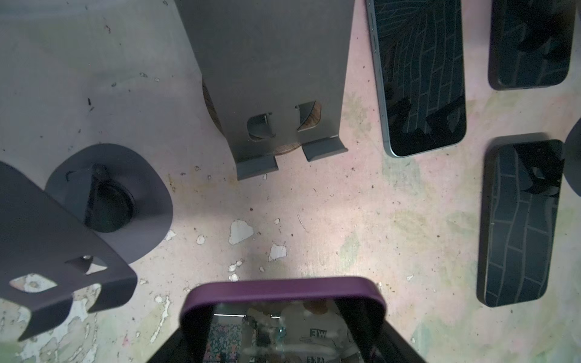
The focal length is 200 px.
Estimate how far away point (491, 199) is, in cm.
18.5
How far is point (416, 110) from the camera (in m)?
0.17
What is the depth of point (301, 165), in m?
0.17
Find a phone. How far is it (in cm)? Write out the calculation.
Location: (414, 29)
Edge pixels: (375, 79), (463, 72)
Span in pixels = √((463 - 375)² + (79 - 72)²) = 88 px
Actual span ≈ 7.5 cm
Distance from the camera = focal length × actual span / span in pixels = 200 × 7.5 / 88 = 17.0 cm
